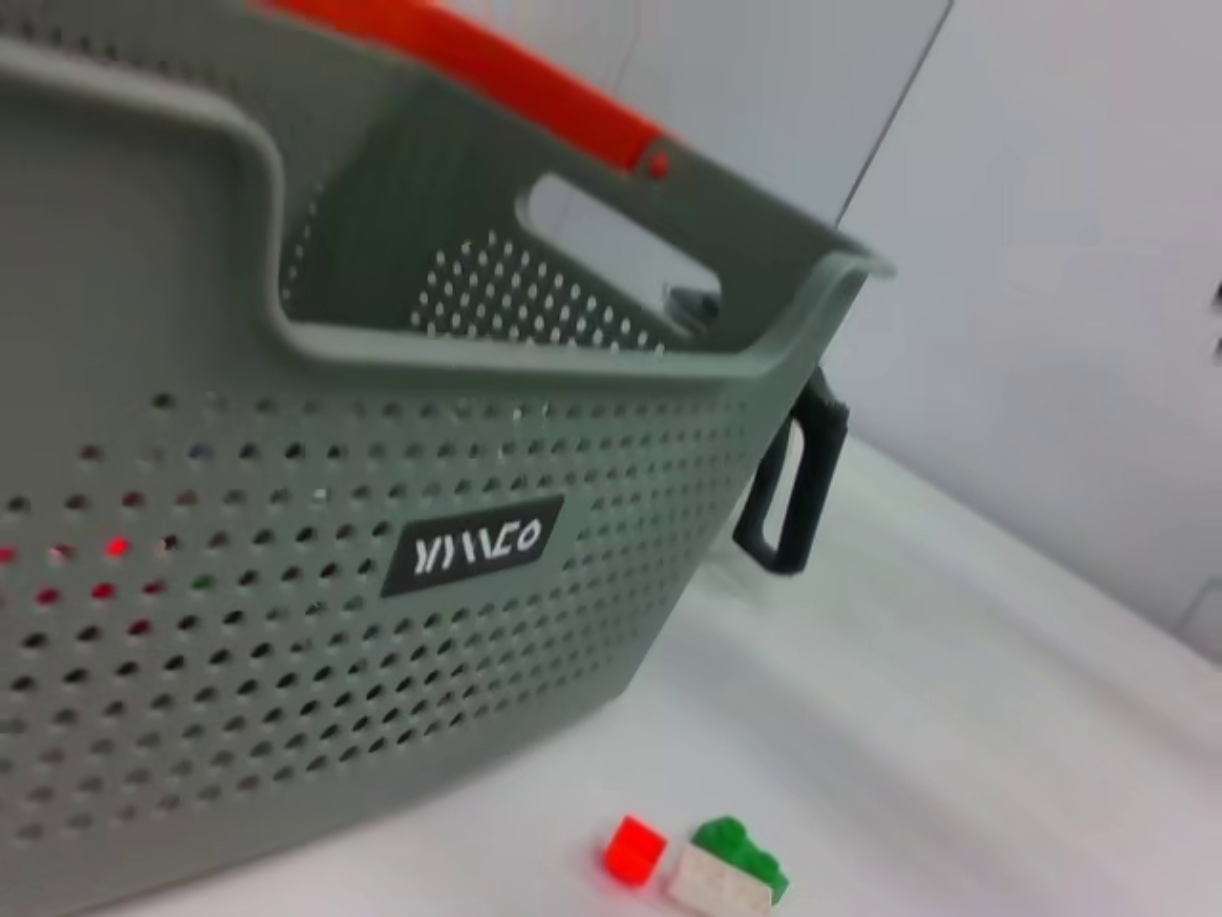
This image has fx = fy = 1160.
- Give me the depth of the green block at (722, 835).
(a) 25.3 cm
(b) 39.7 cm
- b
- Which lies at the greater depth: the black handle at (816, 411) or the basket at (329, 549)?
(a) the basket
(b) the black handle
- b
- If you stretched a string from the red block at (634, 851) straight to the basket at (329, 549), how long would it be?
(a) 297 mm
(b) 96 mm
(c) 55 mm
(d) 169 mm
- d
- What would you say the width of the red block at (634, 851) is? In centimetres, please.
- 1.6 cm
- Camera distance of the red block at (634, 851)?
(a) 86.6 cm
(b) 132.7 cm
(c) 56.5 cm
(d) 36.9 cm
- d
